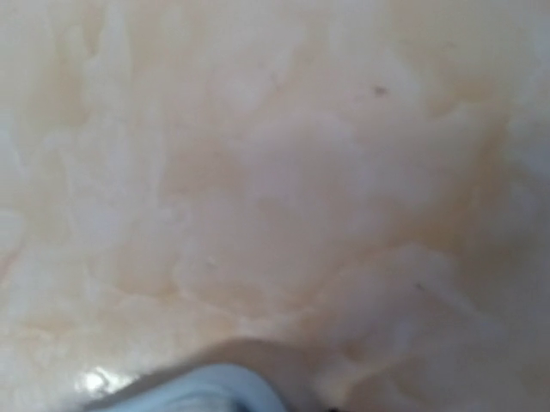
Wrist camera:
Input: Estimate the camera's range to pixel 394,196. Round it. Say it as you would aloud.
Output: nine centimetres
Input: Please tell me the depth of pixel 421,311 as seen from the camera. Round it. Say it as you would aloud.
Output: nine centimetres
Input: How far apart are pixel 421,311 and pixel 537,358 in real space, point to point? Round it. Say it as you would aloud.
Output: three centimetres
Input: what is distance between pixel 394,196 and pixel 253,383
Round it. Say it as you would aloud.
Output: five centimetres
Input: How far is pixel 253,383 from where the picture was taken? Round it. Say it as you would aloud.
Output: ten centimetres
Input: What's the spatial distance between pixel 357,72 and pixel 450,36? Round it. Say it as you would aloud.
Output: two centimetres
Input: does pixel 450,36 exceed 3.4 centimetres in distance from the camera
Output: yes
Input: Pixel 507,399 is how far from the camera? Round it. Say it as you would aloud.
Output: eight centimetres
